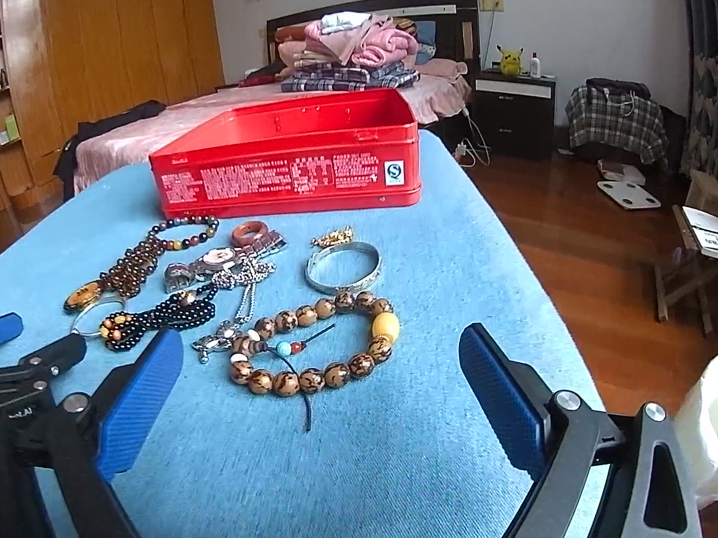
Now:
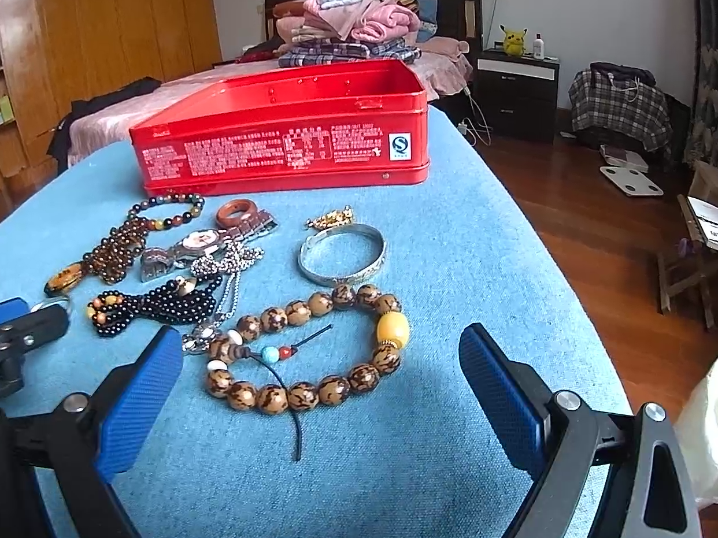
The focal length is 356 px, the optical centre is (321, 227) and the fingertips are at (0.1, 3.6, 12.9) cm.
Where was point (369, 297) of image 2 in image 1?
[366, 301]
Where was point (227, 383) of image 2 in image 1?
[248, 371]
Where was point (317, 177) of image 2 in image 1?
[321, 201]
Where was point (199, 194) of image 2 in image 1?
[214, 216]
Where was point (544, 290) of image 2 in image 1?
[519, 294]
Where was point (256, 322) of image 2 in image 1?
[272, 323]
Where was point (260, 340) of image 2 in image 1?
[275, 338]
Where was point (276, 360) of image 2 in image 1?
[288, 353]
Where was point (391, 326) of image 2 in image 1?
[384, 323]
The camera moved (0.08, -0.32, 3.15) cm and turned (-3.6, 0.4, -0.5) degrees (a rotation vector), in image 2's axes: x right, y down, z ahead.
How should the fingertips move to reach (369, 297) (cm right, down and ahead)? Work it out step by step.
Match in image 1: (366, 301)
Lens distortion: small
Corrected for the turn = (366, 301) rotated by (3.6, -0.4, 0.5) degrees = (362, 278)
Disparity in y = 278 - 297 = -19 px
Pixels from centre = 278 - 227 = 51 px
Depth = (focal length × move down - pixels from centre × move ahead) / disparity = (356 × (-0.32) - 51 × 3.15) / (-19) = (-113.92 - 160.65) / (-19) = -274.57 / (-19) = 14.5 cm
Right of the camera = (x - centre x) × depth / focal length = (369 - 321) × 14.5 / 356 = 2.0 cm
Down from the camera = (y - centre y) × depth / focal length = (297 - 227) × 14.5 / 356 = 2.9 cm
Offset = (right, down, depth) - fingertips = (2.0, 2.9, 14.5) - (0.1, 3.6, 12.9) = (1.9, -0.7, 1.6) cm
Between the fingers? no
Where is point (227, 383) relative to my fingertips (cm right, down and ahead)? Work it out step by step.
Match in image 1: (248, 371)
Lens distortion: large, but it has little effect on this depth
Corrected for the turn = (248, 371) rotated by (3.6, -0.4, 0.5) degrees = (246, 345)
Disparity in y = 345 - 383 = -38 px
Pixels from centre = 345 - 227 = 118 px
Depth = (focal length × move down - pixels from centre × move ahead) / disparity = (356 × (-0.32) - 118 × 3.15) / (-38) = (-113.92 - 371.7) / (-38) = -485.62 / (-38) = 12.8 cm
Right of the camera ≈ -3.7 cm
Down from the camera ≈ 6.2 cm
Offset = (right, down, depth) - fingertips = (-3.7, 6.2, 12.8) - (0.1, 3.6, 12.9) = (-3.8, 2.6, -0.1) cm
Between the fingers? no
